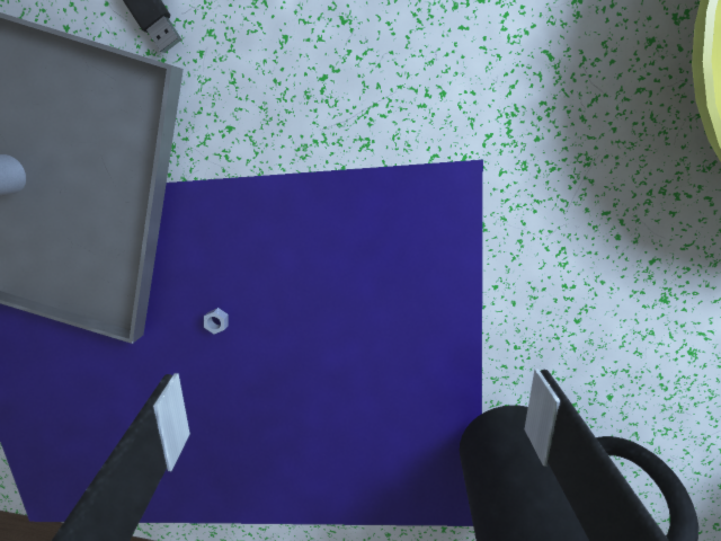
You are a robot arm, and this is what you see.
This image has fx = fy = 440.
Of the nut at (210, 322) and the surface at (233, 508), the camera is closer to the nut at (210, 322).
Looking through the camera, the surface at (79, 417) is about 303mm away.
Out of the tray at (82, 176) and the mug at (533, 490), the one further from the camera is the tray.
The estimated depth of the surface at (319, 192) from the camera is 243mm.
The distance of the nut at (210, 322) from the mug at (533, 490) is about 199mm.
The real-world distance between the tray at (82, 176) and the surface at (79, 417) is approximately 169mm.
